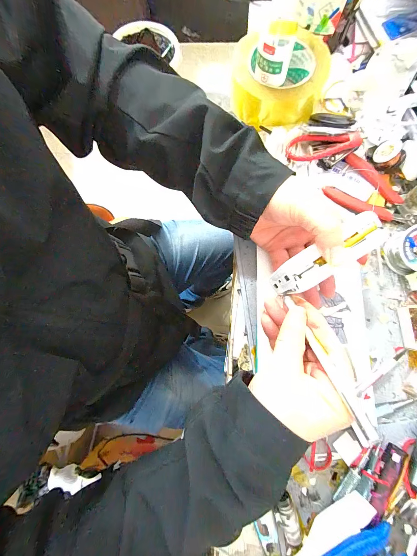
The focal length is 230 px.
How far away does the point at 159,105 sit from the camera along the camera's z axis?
0.225 m

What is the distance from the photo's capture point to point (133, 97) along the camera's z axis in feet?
0.743

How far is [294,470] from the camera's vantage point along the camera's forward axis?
0.237 meters

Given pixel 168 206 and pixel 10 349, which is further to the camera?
pixel 168 206

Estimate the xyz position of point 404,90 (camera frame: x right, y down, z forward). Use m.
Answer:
(0.252, -0.239, 0.289)

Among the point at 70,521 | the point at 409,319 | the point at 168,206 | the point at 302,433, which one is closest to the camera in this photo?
the point at 302,433

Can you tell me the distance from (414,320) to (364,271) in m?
0.074

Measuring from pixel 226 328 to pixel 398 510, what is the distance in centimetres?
78.0

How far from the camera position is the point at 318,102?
0.326 m

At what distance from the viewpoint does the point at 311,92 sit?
28.6 centimetres

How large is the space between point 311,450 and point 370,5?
1.896 feet

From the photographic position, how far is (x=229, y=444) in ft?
0.549

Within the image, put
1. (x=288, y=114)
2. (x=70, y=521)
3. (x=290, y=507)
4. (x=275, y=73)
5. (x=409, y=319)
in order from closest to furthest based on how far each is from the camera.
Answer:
1. (x=70, y=521)
2. (x=290, y=507)
3. (x=409, y=319)
4. (x=275, y=73)
5. (x=288, y=114)

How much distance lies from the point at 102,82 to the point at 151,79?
0.044 m

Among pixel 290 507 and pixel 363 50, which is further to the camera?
pixel 363 50

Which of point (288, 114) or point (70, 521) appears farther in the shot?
point (288, 114)

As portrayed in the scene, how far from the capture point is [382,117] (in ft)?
0.983

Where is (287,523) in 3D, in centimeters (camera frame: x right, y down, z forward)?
(7.5, 23.0, 21.3)

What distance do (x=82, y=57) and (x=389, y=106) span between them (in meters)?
0.356

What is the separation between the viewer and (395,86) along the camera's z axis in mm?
291

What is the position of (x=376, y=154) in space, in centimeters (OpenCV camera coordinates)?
(21.4, -15.6, 28.8)

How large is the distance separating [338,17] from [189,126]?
28.2cm

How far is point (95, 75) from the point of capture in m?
0.220
